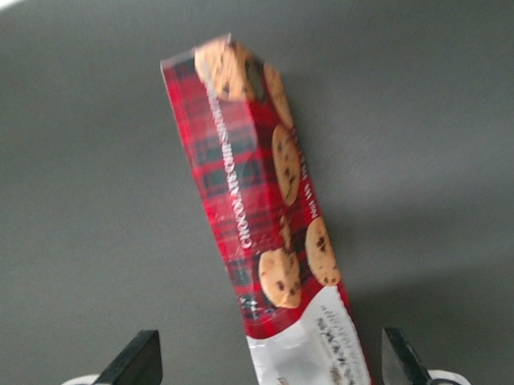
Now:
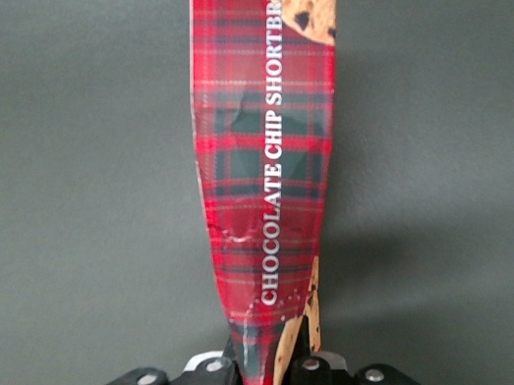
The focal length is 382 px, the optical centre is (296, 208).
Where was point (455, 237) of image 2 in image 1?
[409, 214]
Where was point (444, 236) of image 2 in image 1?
[402, 214]
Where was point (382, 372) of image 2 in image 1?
on the gripper
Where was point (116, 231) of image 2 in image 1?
[185, 218]
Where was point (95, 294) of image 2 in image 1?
[174, 260]
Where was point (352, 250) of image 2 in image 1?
[341, 226]
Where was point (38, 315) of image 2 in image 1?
[138, 275]
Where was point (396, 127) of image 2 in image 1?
[368, 142]
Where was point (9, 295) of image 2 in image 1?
[118, 262]
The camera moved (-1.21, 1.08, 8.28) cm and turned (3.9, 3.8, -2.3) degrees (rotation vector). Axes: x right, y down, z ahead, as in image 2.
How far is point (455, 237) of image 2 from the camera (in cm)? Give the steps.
Same point in image 1: (409, 214)
Lens distortion: small
Corrected for the turn = (409, 214) rotated by (-3.9, -3.8, 2.3) degrees = (381, 244)
Parallax in x = 381 - 455 = -74 px
Pixels from centre = 381 - 296 = 85 px
Depth = (focal length × move right - pixels from centre × move ahead) / parallax = (382 × (-1.21) - 85 × 8.28) / (-74) = (-462.22 - 703.8) / (-74) = -1166.02 / (-74) = 15.8 cm
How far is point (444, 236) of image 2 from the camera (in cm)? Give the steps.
Same point in image 1: (402, 214)
Lens distortion: small
Corrected for the turn = (402, 214) rotated by (-3.9, -3.8, 2.3) degrees = (375, 243)
Parallax in x = 375 - 444 = -69 px
Pixels from centre = 375 - 296 = 79 px
Depth = (focal length × move right - pixels from centre × move ahead) / parallax = (382 × (-1.21) - 79 × 8.28) / (-69) = (-462.22 - 654.12) / (-69) = -1116.34 / (-69) = 16.2 cm
